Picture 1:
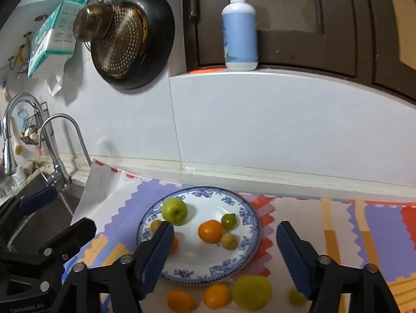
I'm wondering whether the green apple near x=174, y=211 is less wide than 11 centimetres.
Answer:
yes
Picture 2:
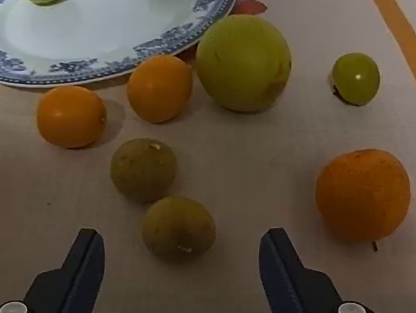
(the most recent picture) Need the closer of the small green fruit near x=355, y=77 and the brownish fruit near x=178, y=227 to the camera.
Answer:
the brownish fruit
